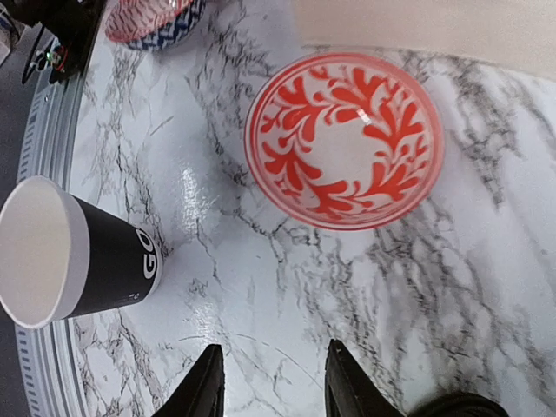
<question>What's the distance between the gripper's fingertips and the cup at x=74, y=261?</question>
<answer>102 millimetres</answer>
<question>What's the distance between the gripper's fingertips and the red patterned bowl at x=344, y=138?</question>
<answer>157 millimetres</answer>
